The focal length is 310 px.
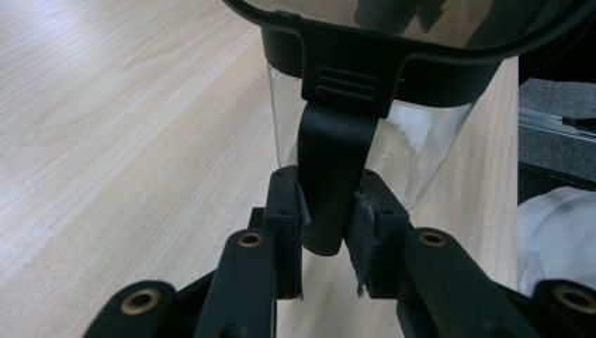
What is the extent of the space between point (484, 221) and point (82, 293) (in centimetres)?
17.5

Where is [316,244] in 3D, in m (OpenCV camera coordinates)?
(0.006, 0.022, 0.092)

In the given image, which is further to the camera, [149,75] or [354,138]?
[149,75]

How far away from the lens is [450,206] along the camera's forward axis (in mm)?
145

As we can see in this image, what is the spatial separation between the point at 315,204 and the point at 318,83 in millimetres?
32

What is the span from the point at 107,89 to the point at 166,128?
0.212 feet

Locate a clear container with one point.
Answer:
(423, 149)

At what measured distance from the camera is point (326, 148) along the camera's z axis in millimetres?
67

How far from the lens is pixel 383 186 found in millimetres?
82

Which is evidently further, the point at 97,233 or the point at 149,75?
the point at 149,75

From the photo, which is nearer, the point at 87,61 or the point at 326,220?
the point at 326,220

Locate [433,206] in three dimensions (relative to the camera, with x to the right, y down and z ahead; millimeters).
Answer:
(65, 18, 145)

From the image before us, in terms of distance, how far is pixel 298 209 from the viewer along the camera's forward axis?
77 millimetres

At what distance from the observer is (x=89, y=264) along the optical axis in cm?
12.9

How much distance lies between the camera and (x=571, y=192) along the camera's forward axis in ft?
0.94

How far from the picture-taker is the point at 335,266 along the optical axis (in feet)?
0.42

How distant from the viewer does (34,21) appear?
0.27 metres
